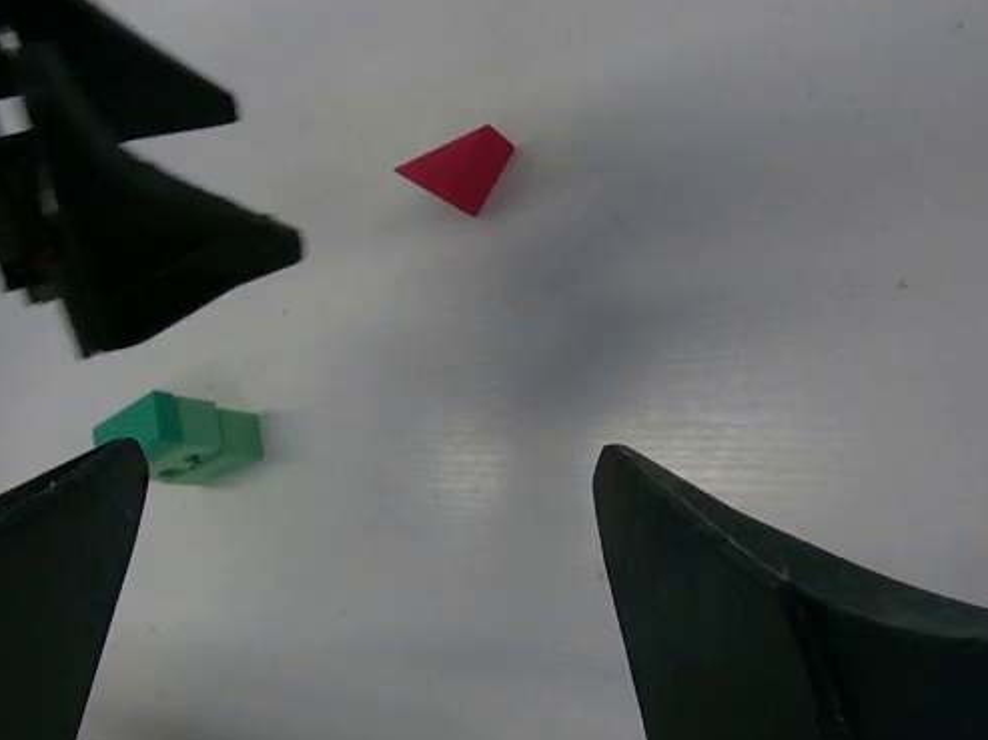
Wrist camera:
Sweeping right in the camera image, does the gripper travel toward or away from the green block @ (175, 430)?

Away from

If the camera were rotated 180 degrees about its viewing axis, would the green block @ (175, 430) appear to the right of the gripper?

Yes

